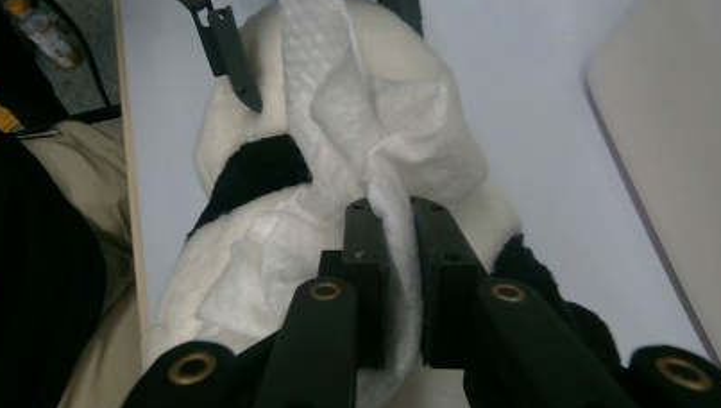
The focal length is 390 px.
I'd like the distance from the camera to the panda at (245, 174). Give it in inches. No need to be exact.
6 inches
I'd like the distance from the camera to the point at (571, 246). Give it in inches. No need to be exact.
10 inches
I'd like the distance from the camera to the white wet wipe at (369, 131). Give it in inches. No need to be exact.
5 inches
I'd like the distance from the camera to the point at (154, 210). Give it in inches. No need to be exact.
10 inches
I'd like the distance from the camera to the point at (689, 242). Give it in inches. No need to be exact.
9 inches
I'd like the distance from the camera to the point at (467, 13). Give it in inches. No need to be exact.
12 inches
